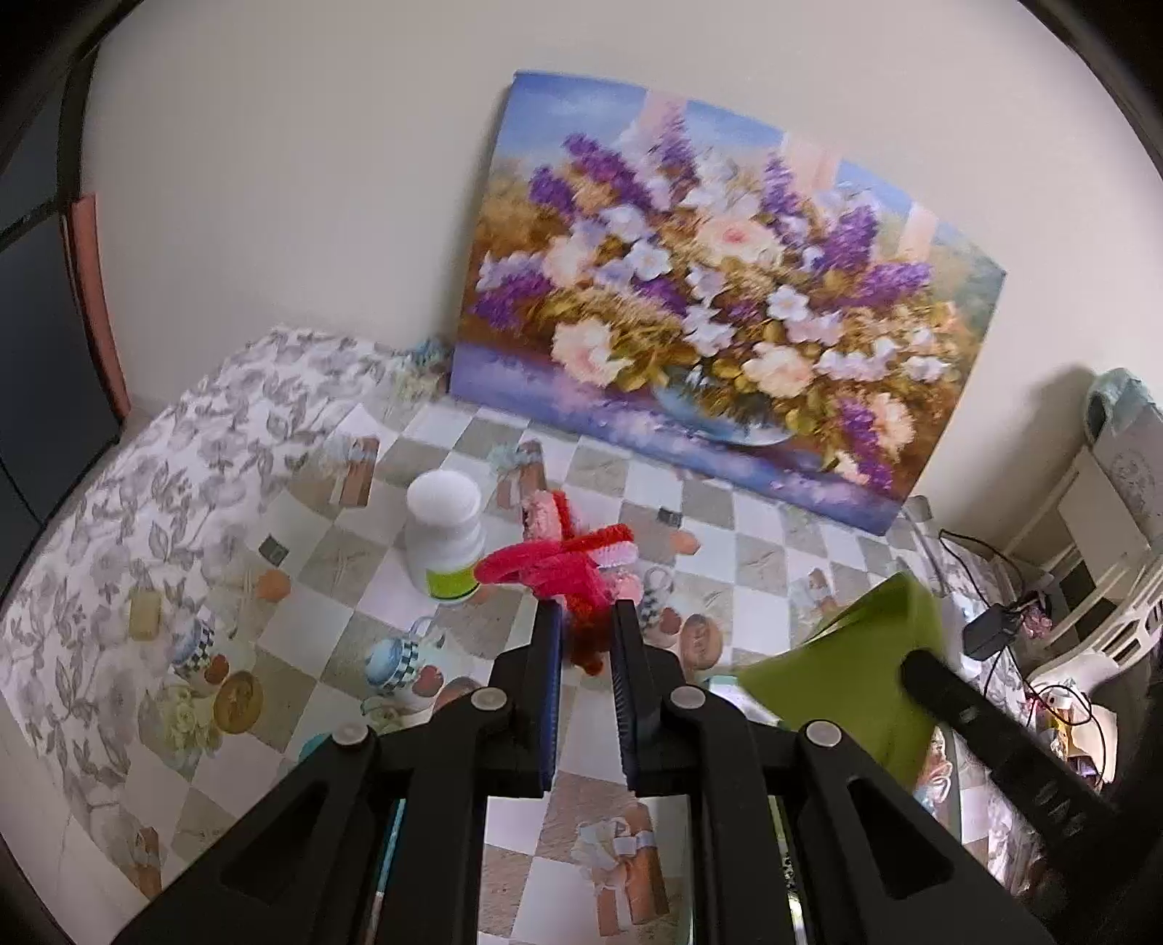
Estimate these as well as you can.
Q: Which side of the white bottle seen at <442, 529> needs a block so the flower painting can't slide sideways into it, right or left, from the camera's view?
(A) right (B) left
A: A
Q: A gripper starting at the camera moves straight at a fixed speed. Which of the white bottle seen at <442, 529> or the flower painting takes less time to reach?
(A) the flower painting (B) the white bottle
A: B
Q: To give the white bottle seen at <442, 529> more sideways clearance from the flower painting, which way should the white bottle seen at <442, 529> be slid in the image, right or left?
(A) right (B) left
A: B
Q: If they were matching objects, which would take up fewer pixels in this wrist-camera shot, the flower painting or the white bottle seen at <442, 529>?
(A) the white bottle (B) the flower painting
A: B
